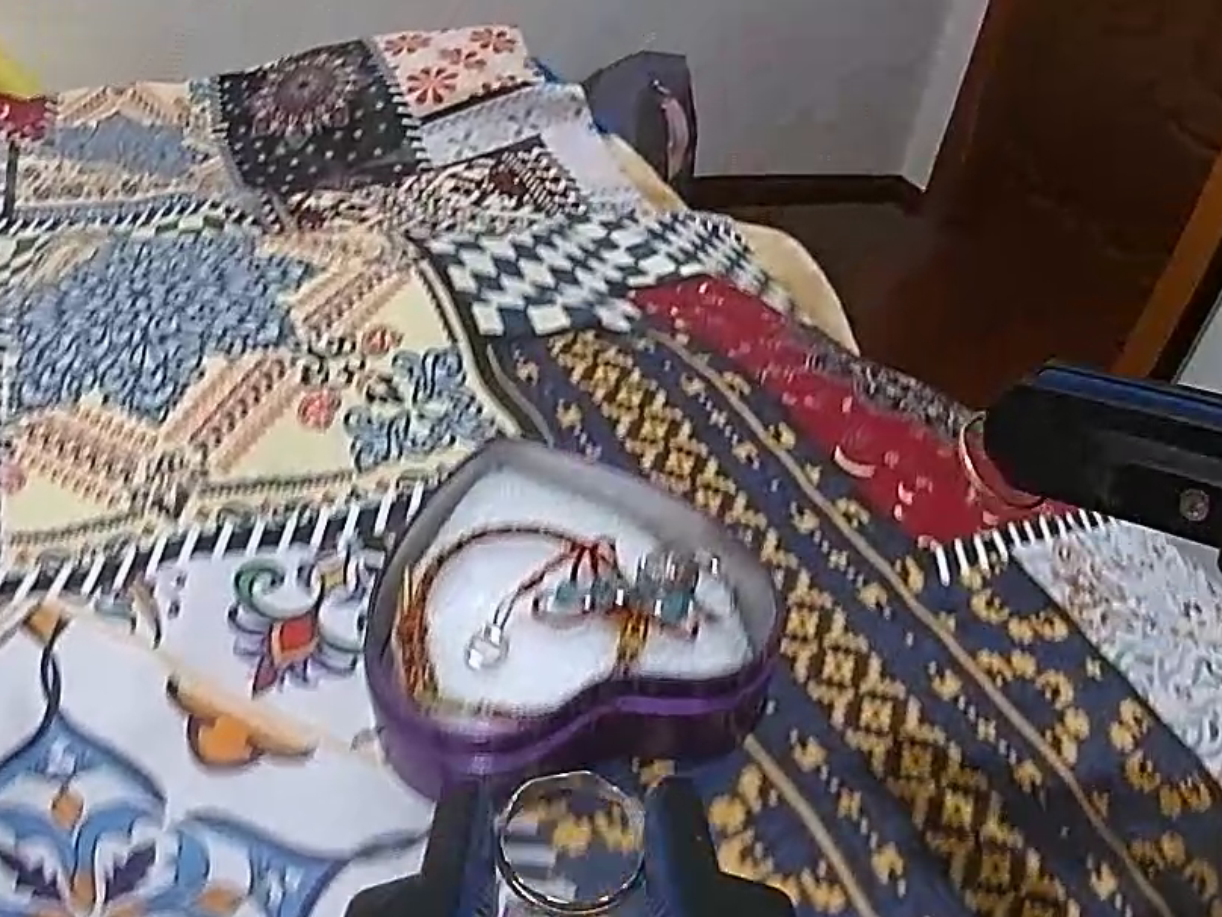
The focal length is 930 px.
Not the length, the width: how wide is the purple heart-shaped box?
9.9 centimetres.

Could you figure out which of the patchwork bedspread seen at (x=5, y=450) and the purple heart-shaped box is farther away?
The patchwork bedspread.

